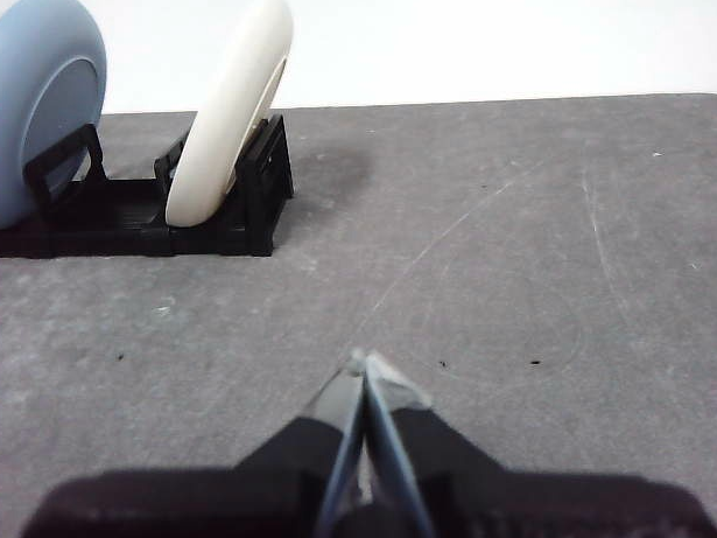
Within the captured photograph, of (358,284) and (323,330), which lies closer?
(323,330)

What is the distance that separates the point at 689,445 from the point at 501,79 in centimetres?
57.6

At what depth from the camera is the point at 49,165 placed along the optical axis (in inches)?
16.52

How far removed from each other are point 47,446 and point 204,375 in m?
0.083

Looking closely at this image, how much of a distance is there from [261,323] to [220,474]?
29.3 cm

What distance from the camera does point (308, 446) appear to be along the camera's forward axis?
8.6 cm

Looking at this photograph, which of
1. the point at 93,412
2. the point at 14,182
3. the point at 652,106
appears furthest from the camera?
the point at 652,106

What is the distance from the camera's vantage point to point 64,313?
36.6cm

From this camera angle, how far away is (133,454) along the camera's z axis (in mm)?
264

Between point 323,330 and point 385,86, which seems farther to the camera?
point 385,86

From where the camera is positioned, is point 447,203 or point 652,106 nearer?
point 447,203

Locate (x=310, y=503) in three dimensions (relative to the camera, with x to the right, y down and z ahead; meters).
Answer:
(-0.006, 0.029, 0.065)

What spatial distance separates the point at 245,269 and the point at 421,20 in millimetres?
456

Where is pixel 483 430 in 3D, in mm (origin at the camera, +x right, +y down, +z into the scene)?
(62, 81, 263)

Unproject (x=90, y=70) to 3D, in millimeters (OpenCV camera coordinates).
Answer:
(-222, -164, 440)

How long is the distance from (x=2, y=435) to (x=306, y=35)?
23.24 inches

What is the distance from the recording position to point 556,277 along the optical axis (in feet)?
1.206

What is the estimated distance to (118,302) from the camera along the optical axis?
374mm

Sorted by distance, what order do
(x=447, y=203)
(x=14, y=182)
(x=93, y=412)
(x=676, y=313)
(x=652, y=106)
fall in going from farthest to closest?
(x=652, y=106) → (x=447, y=203) → (x=14, y=182) → (x=676, y=313) → (x=93, y=412)

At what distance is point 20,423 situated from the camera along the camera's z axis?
0.937ft

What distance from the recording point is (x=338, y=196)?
500 millimetres

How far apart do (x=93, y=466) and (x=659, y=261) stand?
14.81 inches

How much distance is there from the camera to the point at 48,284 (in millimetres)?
399
